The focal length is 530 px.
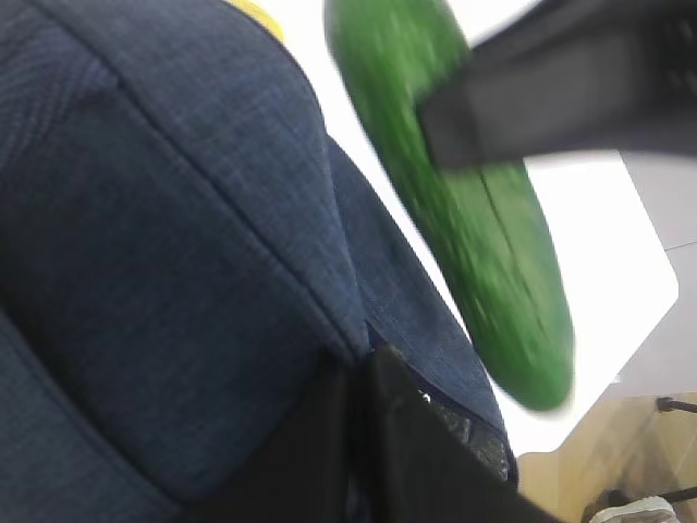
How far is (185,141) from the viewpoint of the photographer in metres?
0.100

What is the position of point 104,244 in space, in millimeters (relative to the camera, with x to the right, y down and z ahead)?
(-46, 0, 102)

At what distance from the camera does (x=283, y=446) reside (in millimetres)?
79

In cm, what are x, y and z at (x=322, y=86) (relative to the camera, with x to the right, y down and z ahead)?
(-1.9, -11.8, 40.2)

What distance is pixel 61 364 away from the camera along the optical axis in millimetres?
103

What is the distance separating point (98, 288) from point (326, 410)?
50 millimetres

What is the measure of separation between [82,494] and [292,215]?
0.219ft

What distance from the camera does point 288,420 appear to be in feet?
0.283

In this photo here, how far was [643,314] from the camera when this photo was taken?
64.0 centimetres

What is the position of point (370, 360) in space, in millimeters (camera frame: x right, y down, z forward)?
(4, 23, 107)

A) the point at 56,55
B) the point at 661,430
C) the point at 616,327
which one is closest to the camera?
the point at 56,55

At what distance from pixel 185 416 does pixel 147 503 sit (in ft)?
0.058

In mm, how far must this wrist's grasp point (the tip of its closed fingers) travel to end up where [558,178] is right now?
540

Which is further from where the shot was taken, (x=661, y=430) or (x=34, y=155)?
(x=661, y=430)

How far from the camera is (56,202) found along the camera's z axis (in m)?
0.101

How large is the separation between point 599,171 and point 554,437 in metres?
0.344

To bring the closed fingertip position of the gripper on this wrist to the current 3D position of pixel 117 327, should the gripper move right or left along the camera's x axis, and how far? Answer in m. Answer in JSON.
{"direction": "left", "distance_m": 0.047}

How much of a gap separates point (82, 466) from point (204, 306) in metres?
0.038

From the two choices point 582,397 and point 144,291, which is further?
point 582,397

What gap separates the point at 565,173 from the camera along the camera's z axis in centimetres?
60.9

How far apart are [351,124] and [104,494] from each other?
13.37 inches

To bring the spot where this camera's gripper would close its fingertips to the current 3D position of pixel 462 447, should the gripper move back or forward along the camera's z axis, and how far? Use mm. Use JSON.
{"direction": "back", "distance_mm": 42}

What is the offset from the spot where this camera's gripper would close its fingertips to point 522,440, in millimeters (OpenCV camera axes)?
(142, 129, 331)

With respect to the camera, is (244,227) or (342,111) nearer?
(244,227)

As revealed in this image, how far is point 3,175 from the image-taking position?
0.324 ft

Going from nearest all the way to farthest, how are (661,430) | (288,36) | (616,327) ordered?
(288,36), (616,327), (661,430)

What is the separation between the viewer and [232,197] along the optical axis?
0.333ft
